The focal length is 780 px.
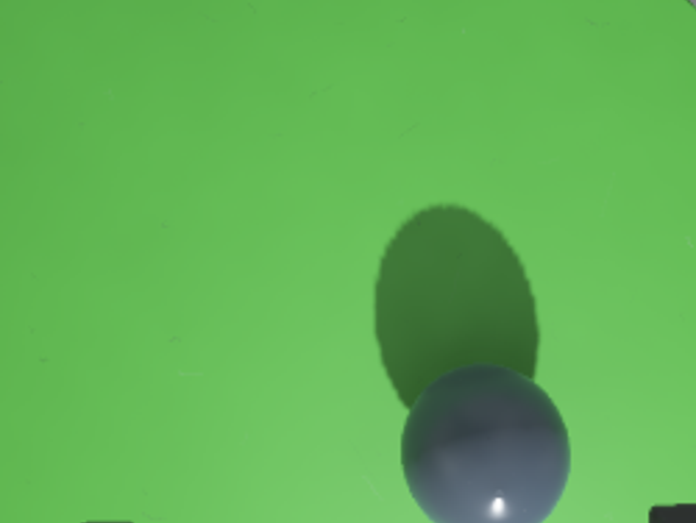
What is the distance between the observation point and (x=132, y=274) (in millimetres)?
368

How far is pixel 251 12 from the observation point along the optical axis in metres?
0.34

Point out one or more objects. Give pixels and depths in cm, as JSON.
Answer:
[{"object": "ball", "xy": [485, 454], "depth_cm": 31.0}]

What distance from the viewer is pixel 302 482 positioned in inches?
15.36

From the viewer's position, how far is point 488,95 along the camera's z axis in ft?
1.14

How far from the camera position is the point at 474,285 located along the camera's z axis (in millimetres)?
366

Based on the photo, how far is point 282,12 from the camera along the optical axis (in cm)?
34.0

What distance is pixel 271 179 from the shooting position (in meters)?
0.36
